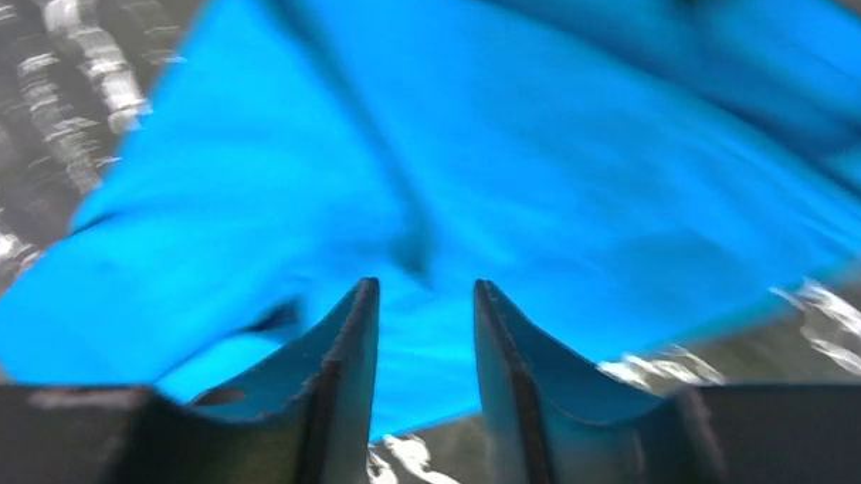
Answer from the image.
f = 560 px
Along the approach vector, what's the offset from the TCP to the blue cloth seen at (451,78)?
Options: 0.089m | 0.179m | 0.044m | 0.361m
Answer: 0.089m
